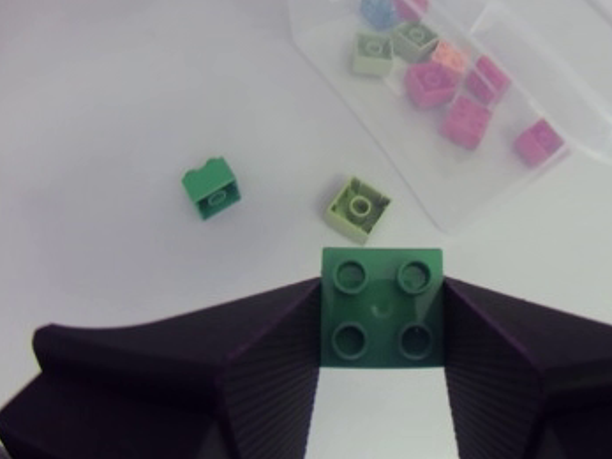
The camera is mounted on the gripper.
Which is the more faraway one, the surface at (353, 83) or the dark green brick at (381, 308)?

The surface at (353, 83).

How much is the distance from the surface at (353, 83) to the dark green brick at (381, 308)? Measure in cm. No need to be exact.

About 22 centimetres.

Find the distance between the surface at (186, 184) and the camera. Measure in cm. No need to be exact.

About 24 centimetres.

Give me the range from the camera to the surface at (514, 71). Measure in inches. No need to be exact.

About 5 inches.

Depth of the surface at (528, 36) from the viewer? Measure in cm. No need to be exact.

About 10 centimetres.

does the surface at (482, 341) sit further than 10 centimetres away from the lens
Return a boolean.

False

